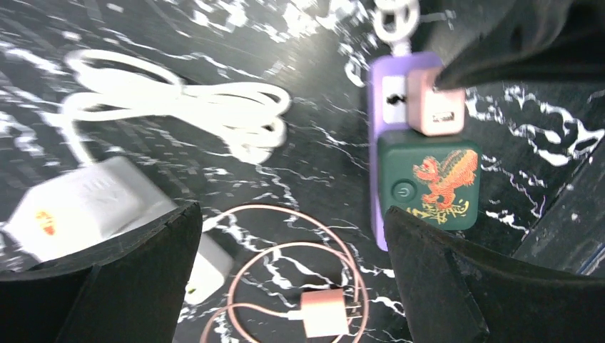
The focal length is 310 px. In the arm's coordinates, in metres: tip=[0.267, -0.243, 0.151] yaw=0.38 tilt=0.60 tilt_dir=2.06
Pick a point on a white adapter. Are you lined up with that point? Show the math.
White adapter: at (85, 206)
Where the gripper would land, going straight down: (305, 152)
Offset right in the image ≈ -0.153 m
Offset up in the image ≈ -0.025 m
Image right, in the arm's axes = (cos(yaw), sin(yaw)) = (cos(0.38), sin(0.38)) = (0.929, 0.371)
Image up, in the arm's axes = (-sin(yaw), cos(yaw)) = (-0.371, 0.929)
Move = offset right × image right + offset up × image up = -0.153 × (0.929, 0.371) + (-0.025) × (-0.371, 0.929) = (-0.133, -0.080) m
Goal = tip + move = (0.267, -0.243) + (-0.133, -0.080) = (0.134, -0.323) m
Distance to move = √((-0.133)² + (-0.080)²) = 0.155 m
Lined up (within 0.02 m)? 0.155 ≥ 0.02, so no
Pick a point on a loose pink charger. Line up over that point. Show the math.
Loose pink charger: at (324, 313)
Where the gripper would land, going straight down: (305, 152)
Offset right in the image ≈ 0.021 m
Offset up in the image ≈ -0.152 m
Image right, in the arm's axes = (cos(yaw), sin(yaw)) = (cos(0.38), sin(0.38)) = (0.929, 0.371)
Image up, in the arm's axes = (-sin(yaw), cos(yaw)) = (-0.371, 0.929)
Move = offset right × image right + offset up × image up = 0.021 × (0.929, 0.371) + (-0.152) × (-0.371, 0.929) = (0.076, -0.133) m
Goal = tip + move = (0.267, -0.243) + (0.076, -0.133) = (0.343, -0.376) m
Distance to move = √(0.076² + (-0.133)²) = 0.153 m
Already lined up (within 0.02 m)? 0.153 ≥ 0.02, so no
